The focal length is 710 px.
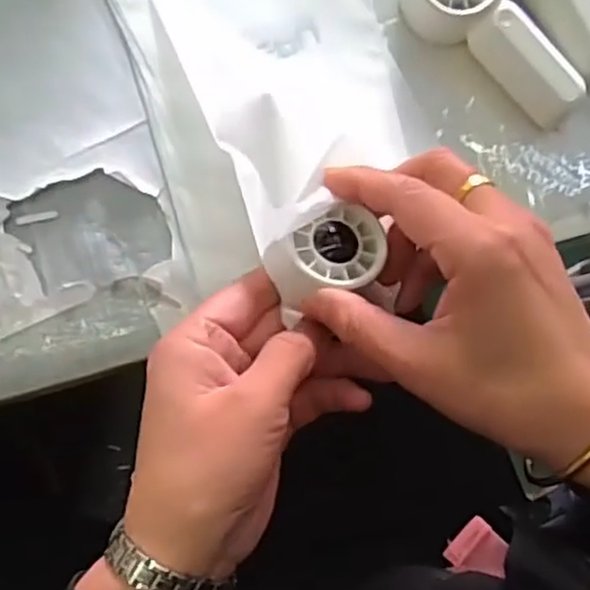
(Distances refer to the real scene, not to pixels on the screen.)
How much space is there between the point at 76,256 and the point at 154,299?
4.3cm

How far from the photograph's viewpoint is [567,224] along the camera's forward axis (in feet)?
1.287

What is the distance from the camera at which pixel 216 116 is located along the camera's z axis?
0.353m

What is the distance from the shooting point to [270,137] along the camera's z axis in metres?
0.348

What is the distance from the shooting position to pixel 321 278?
0.312 m

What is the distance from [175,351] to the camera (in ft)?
0.979

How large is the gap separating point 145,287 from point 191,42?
121 mm

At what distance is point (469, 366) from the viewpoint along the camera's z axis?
0.268 meters

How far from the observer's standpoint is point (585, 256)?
117.3 cm

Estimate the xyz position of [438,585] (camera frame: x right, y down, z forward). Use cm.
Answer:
(7.9, 16.1, 36.9)

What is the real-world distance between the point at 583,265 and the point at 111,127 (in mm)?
954

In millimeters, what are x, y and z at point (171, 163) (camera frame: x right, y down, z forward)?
(-59, -62, 376)

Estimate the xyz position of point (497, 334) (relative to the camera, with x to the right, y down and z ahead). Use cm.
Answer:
(7.6, 1.6, 26.2)

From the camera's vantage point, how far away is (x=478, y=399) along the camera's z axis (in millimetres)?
270

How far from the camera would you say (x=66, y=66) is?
0.385 m

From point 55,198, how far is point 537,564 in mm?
296
